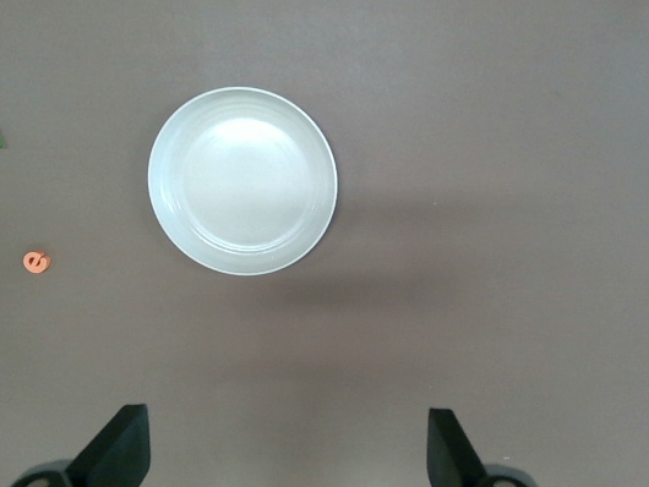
<question>Work out how far the beige plate at <243, 181> is from the spot at pixel <494, 71>. In cm, please. Leave out the unit.</question>
<answer>28.7</answer>
<question>So how far away from us is the spot at pixel <494, 71> in this picture? In cm, please. Leave out the unit.</question>
<answer>48.8</answer>
<question>What is the depth value of the beige plate at <243, 181>? In cm, please. Leave out the unit.</question>
<answer>51.4</answer>
<question>I need to know which is nearer the camera, the spot at pixel <315, 87> or the spot at pixel <514, 384>.</question>
<answer>spot at pixel <315, 87></answer>
<question>Compute the depth of the spot at pixel <12, 78> in camera coordinates. In cm, please. Leave out the unit.</question>
<answer>49.4</answer>
<question>From this vantage point, how far off is the spot at pixel <305, 31>? In cm, please. Leave out the unit.</question>
<answer>48.0</answer>
<question>How far away from the viewer does the spot at pixel <21, 181> sit? In cm, please. Leave out the unit.</question>
<answer>52.2</answer>
